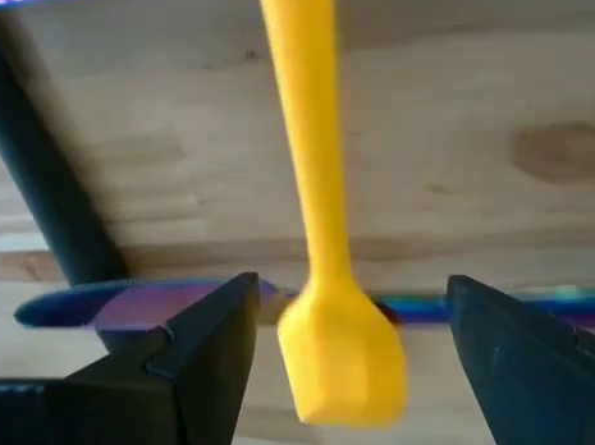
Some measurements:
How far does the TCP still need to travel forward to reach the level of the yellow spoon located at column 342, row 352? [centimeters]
0.6
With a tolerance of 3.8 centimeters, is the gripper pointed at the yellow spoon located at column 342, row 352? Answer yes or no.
yes
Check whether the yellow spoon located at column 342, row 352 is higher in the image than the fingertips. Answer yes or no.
no
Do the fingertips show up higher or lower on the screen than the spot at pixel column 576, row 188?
lower
